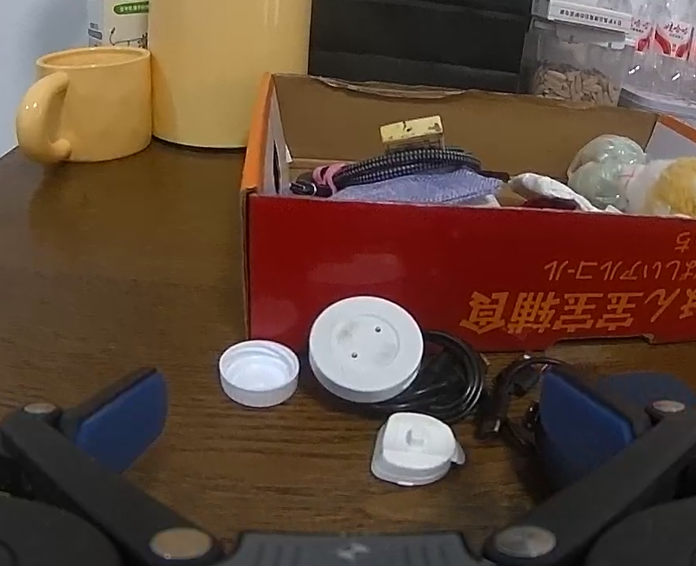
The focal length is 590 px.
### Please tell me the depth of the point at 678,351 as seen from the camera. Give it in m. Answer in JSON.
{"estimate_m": 0.260}

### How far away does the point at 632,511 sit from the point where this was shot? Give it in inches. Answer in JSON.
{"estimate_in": 2.7}

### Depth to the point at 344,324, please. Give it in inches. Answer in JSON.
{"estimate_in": 8.4}

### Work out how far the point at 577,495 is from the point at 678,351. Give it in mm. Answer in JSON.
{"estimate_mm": 231}

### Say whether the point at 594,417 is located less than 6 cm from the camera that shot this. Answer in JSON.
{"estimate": false}

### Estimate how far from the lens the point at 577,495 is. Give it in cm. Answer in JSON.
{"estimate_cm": 7.1}

